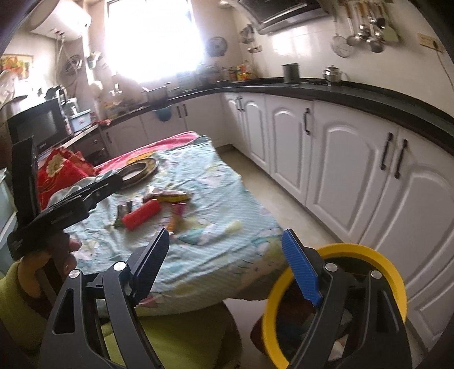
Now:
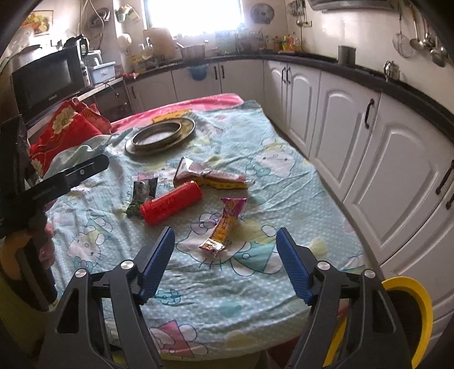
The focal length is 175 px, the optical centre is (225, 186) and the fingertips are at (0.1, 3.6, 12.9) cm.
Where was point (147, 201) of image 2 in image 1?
[126, 215]
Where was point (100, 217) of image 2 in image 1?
[95, 232]
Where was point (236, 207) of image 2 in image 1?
[179, 209]
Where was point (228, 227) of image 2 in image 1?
[175, 222]
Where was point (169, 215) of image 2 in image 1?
[141, 222]
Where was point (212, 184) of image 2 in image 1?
[166, 200]
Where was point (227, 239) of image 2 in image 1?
[175, 229]
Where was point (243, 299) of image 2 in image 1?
[184, 261]
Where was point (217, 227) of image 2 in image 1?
[169, 223]
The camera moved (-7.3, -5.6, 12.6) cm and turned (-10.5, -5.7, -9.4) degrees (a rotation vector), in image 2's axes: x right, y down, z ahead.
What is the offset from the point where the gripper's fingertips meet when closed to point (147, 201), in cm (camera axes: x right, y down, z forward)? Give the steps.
Match in image 1: (126, 215)
Lens distortion: too large to triangulate
Estimated depth: about 25.2 cm
Right of the camera: about -12.2 cm
Down from the camera: about 2.3 cm
Offset = (right, down, depth) - fingertips = (-12.2, 2.3, 25.2) - (0.1, 3.6, 12.9) = (-12.3, -1.3, 12.3) cm
Is that point where the fingertips would close? no
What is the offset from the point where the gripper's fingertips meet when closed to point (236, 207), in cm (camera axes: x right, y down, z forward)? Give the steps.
Match in image 1: (179, 209)
Lens distortion: too large to triangulate
Estimated depth: about 22.0 cm
Right of the camera = (x - centre x) * depth / focal length = (236 - 225) * 22.0 / 175 = 1.4 cm
Down from the camera = (y - centre y) * depth / focal length = (207 - 186) * 22.0 / 175 = 2.6 cm
Offset = (right, down, depth) - fingertips = (1.4, 2.6, 22.0) - (0.1, 3.6, 12.9) = (1.3, -1.0, 9.1) cm
Is that point where the fingertips would close? no
